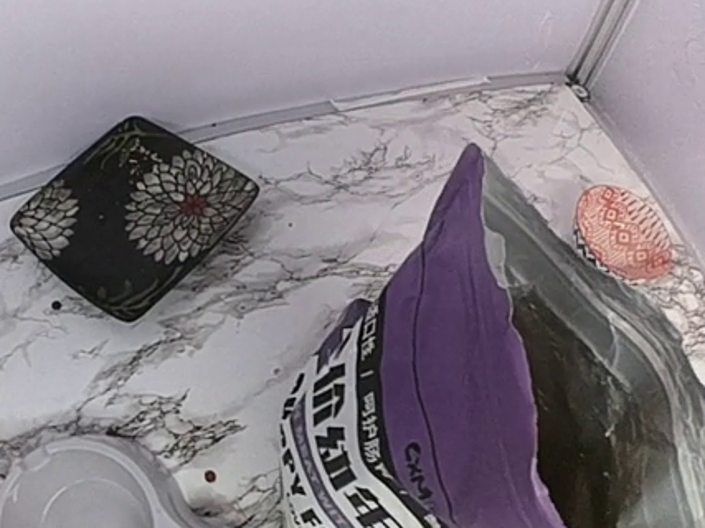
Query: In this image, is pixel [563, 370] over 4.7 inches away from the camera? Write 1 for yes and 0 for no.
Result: 1
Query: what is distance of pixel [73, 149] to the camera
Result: approx. 22.3 inches
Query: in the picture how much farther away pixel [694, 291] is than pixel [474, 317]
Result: approx. 16.0 inches
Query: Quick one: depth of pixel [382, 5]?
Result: approx. 22.8 inches
